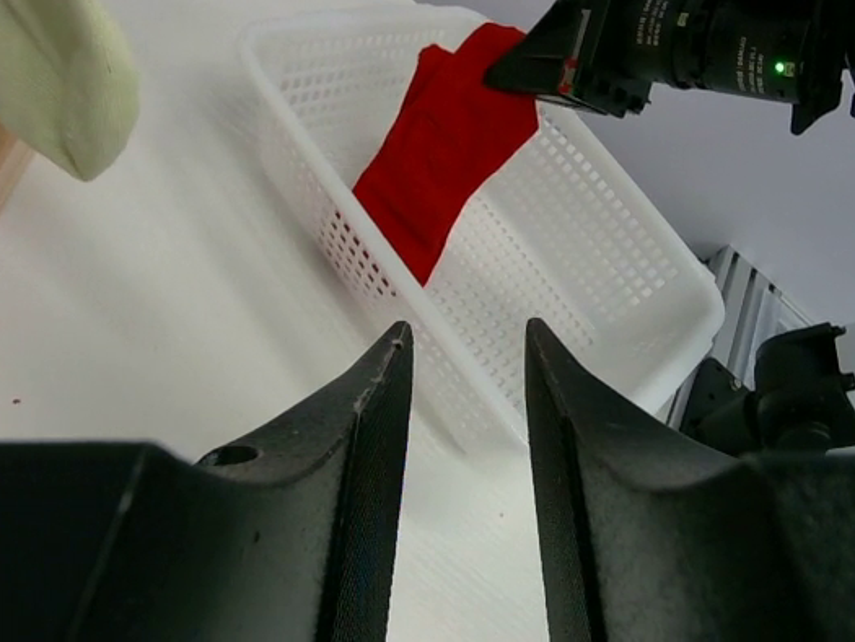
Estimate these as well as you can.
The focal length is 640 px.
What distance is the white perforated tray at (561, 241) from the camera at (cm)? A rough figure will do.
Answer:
57 centimeters.
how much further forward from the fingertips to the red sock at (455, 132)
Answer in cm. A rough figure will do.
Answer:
26 centimeters.
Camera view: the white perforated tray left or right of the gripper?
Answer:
Right.
